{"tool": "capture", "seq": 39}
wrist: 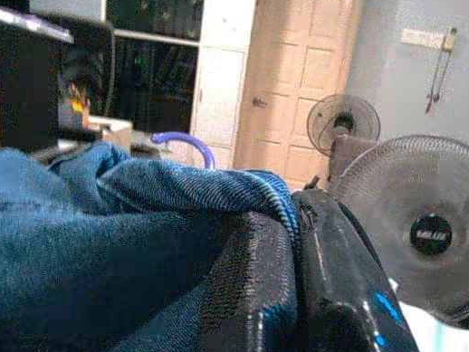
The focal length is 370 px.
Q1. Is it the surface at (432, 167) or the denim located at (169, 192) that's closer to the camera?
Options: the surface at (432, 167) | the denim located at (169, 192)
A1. the denim located at (169, 192)

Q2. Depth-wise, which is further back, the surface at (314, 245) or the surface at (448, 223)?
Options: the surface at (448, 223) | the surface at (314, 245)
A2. the surface at (448, 223)

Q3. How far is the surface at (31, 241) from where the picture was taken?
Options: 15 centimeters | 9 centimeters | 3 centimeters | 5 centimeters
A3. 9 centimeters

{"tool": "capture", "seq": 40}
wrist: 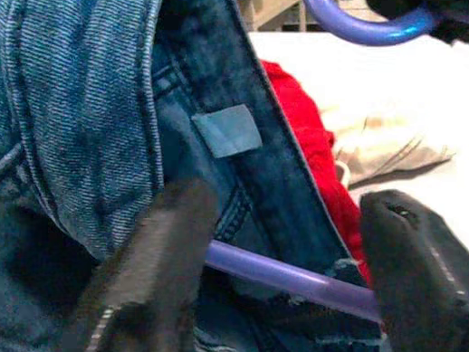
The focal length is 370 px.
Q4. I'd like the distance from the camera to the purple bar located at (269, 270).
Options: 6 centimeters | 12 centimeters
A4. 12 centimeters

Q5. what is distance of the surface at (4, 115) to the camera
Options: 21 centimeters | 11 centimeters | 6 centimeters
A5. 11 centimeters

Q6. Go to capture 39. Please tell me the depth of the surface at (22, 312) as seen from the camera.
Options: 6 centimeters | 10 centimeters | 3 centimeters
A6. 10 centimeters

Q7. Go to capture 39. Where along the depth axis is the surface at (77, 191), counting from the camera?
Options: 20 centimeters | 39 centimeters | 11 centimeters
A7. 11 centimeters

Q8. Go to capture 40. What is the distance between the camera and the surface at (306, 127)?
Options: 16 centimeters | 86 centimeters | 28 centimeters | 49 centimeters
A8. 28 centimeters

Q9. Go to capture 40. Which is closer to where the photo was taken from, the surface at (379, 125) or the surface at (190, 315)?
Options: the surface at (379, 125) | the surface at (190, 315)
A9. the surface at (190, 315)

